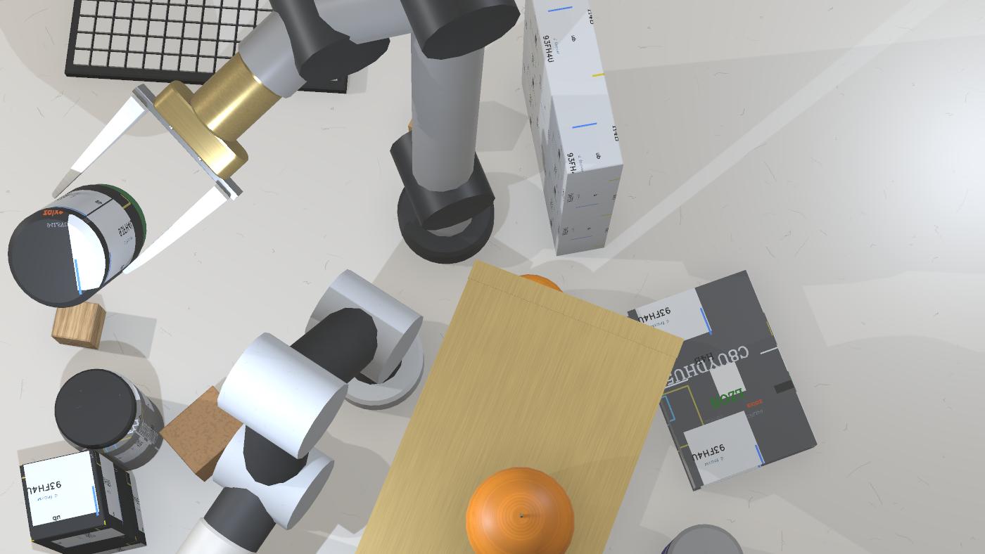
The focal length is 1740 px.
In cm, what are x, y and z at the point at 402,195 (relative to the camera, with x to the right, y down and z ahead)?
(-9.4, -8.5, 179.9)

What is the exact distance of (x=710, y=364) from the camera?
1761mm

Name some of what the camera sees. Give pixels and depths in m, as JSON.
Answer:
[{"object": "cube", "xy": [79, 325], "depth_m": 1.757}]

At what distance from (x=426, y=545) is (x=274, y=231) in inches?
22.48

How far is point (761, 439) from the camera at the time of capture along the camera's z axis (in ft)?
5.716

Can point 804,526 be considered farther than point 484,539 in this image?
Yes

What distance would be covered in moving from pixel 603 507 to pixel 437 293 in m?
0.504

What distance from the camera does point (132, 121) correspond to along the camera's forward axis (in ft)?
4.621

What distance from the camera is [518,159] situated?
72.56 inches

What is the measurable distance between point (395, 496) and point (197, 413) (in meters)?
0.422

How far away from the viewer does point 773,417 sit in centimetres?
174.8

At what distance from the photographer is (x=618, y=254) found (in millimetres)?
1817

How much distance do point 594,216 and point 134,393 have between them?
0.473 meters

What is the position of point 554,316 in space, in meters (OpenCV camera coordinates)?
(0.049, 0.031, 1.390)

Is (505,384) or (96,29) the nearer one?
(505,384)

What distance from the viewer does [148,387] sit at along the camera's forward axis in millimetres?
1782

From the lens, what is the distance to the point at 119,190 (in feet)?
4.905

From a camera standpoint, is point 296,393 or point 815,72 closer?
point 296,393
